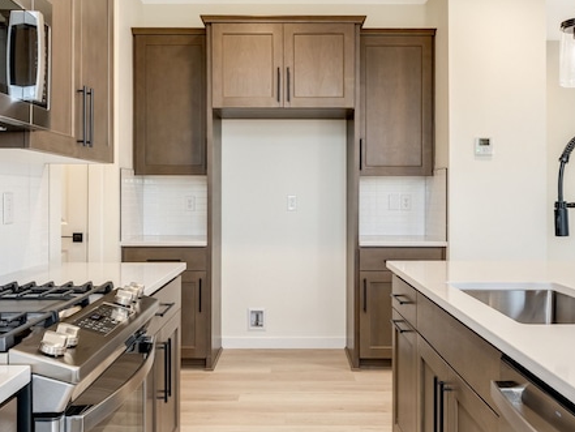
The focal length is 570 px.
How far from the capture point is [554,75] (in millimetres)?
5086

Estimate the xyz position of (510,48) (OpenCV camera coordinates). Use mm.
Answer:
(1447, -1083, 3694)

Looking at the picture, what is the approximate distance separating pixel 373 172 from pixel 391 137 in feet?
0.93

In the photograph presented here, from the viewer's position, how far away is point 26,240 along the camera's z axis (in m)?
2.32

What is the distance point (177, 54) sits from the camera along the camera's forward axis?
13.0ft

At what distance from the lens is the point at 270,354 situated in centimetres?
424

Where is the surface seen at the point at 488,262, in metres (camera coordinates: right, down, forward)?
(0.89, 0.21, 2.54)

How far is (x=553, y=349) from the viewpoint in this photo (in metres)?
1.08

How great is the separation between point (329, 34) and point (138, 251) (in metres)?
1.91

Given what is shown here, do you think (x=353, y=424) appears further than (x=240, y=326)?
No

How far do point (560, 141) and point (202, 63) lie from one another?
10.6 feet

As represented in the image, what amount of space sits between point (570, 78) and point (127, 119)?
275cm

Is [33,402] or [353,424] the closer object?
[33,402]

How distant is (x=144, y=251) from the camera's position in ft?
12.4

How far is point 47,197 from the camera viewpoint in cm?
250

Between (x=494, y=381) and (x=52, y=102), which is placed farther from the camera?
(x=52, y=102)

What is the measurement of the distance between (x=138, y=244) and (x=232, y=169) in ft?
3.24

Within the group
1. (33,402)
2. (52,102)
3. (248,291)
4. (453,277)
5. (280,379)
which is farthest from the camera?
(248,291)

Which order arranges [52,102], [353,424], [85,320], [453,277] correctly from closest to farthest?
[85,320], [52,102], [453,277], [353,424]

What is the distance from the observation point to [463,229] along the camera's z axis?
12.2 feet

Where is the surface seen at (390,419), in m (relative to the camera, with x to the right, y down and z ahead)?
(0.54, 1.06, 2.99)

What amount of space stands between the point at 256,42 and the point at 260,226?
1.37m

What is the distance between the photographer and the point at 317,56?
379cm
